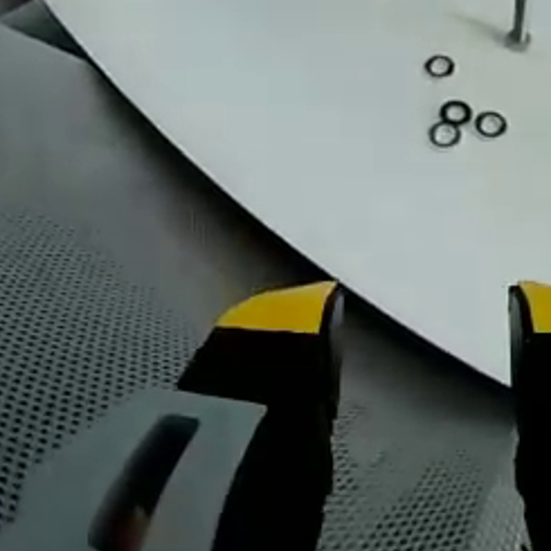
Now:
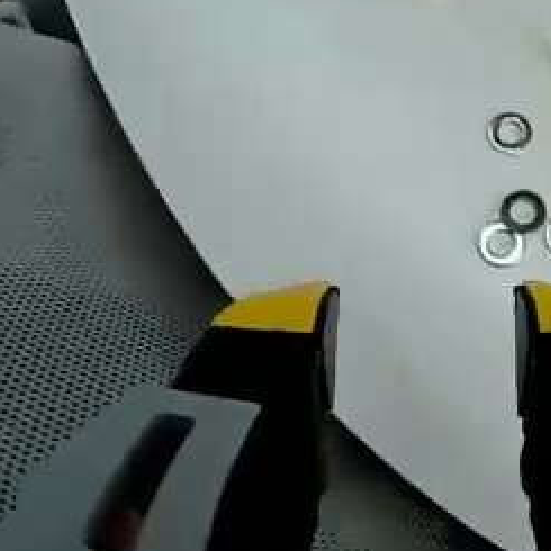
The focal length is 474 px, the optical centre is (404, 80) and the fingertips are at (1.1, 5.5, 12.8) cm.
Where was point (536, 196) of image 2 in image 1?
[464, 103]
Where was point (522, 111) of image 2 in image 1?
[446, 54]
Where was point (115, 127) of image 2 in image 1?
[130, 110]
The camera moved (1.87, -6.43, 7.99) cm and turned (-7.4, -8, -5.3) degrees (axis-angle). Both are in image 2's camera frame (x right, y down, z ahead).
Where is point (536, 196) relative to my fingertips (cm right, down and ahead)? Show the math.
Match in image 1: (464, 103)
Lens distortion: small
Without the rotation = (464, 103) rotated by (7.4, 8, 5.3) degrees = (533, 50)
Parallax in y = 50 - 196 = -146 px
Pixels from centre = 50 - 80 = -30 px
Depth = (focal length * move down - pixels from centre * move ahead) / parallax = (474 * (-6.43) - (-30) * 7.99) / (-146) = (-3047.82 - (-239.7)) / (-146) = -2808.12 / (-146) = 19.2 cm
Right of the camera: about 5.6 cm
Down from the camera: about 5.0 cm
From the fingertips = (right, down, depth) - fingertips = (5.6, 5.0, 19.2) - (1.1, 5.5, 12.8) = (4.5, -0.5, 6.4) cm
Is that point where the fingertips would close? no
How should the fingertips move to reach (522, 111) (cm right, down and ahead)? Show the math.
Match in image 1: (446, 54)
Lens distortion: small
Without the rotation = (446, 54) rotated by (7.4, 8, 5.3) degrees = (520, -2)
Parallax in y = -2 - 111 = -113 px
Pixels from centre = -2 - 80 = -82 px
Depth = (focal length * move down - pixels from centre * move ahead) / parallax = (474 * (-6.43) - (-82) * 7.99) / (-113) = (-3047.82 - (-655.18)) / (-113) = -2392.64 / (-113) = 21.2 cm
Right of the camera = (x - centre x) * depth / focal length = (522 - 404) * 21.2 / 474 = 5.3 cm
Down from the camera = (y - centre y) * depth / focal length = (111 - 80) * 21.2 / 474 = 1.4 cm
From the fingertips = (right, down, depth) - fingertips = (5.3, 1.4, 21.2) - (1.1, 5.5, 12.8) = (4.2, -4.1, 8.4) cm
Is that point where the fingertips would close? no
